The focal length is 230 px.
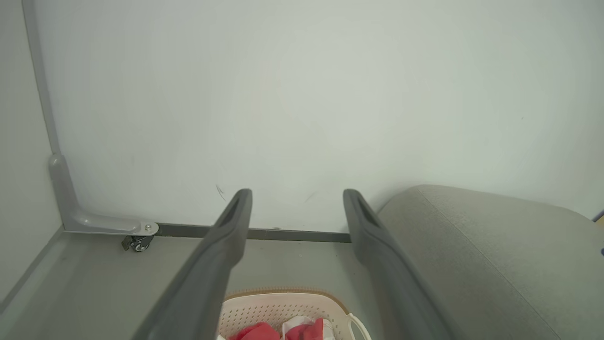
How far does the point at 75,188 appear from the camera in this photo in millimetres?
526

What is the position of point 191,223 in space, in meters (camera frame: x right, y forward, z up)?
(-0.314, 0.666, -0.170)

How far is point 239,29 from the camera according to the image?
439 mm

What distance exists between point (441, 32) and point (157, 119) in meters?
0.664

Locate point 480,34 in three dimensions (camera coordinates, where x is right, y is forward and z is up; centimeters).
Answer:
(43.1, 53.4, 31.2)

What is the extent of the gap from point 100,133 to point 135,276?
34.2 cm

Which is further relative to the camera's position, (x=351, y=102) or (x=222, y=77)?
(x=351, y=102)

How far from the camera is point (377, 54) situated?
51.9 cm

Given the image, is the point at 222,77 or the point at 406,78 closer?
the point at 222,77

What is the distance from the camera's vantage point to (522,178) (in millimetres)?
875

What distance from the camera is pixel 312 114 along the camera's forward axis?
0.565 meters

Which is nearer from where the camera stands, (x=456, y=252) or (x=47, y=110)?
(x=47, y=110)

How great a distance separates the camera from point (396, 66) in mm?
541

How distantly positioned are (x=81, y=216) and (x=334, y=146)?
0.631 metres

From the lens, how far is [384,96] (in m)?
0.577

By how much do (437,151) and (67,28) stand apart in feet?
2.995

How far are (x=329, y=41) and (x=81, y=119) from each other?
535mm

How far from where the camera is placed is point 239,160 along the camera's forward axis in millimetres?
592

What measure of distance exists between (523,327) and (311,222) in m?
0.537

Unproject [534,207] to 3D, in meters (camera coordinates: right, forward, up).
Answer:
(0.762, 0.724, -0.138)

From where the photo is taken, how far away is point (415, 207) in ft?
2.067
